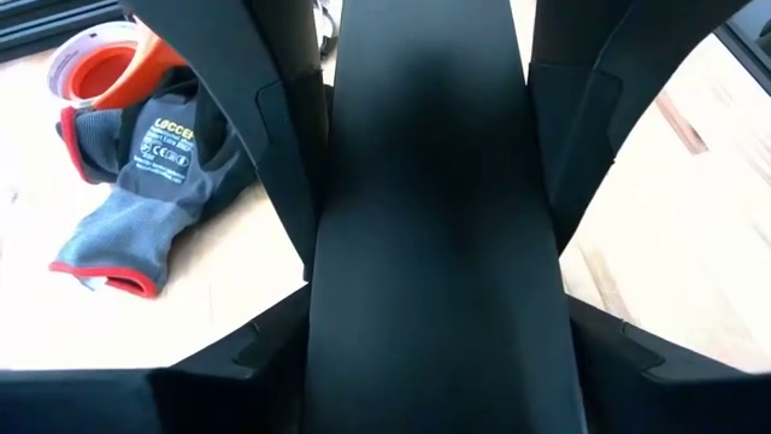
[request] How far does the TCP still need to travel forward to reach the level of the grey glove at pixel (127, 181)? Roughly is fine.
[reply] 0.18 m
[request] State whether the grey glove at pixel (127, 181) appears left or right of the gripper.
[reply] left
